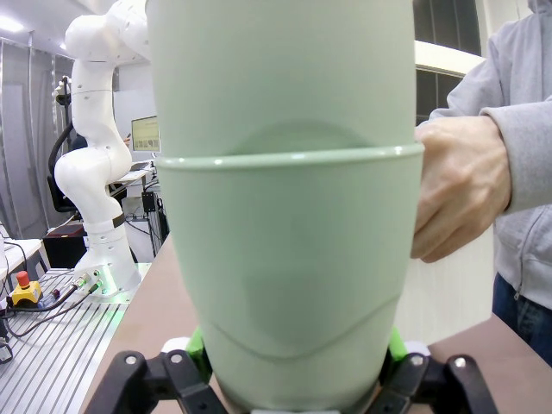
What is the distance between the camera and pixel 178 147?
6.2 centimetres

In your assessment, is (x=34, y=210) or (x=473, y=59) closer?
(x=34, y=210)

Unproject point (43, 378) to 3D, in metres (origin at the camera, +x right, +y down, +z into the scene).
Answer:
(-0.477, 0.328, 0.444)

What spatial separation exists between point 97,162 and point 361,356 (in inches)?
30.32

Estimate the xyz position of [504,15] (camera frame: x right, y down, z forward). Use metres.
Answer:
(4.674, -4.146, 4.088)

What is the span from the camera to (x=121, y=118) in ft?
17.554

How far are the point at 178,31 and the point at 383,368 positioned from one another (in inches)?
4.62

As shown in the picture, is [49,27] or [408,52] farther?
[49,27]

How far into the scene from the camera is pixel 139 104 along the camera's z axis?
5208mm

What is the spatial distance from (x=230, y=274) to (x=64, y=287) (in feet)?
3.148

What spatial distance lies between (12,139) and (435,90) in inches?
294.23

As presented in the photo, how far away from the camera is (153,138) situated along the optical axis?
2968 mm

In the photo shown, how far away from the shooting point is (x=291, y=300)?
0.066 meters

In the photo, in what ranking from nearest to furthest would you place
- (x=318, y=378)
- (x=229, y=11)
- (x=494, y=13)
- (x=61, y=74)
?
(x=229, y=11) < (x=318, y=378) < (x=61, y=74) < (x=494, y=13)

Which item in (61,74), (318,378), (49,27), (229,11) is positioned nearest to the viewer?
(229,11)

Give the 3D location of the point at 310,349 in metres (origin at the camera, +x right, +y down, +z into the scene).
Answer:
(0.009, 0.033, 0.073)

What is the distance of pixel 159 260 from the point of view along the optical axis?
26.21 inches

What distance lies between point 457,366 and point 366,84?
0.087 metres

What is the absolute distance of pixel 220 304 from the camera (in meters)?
0.072

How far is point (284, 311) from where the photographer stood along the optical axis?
2.66 inches

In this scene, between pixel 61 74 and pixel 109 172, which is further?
pixel 61 74

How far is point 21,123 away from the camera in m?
2.995

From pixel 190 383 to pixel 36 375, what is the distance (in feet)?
2.168
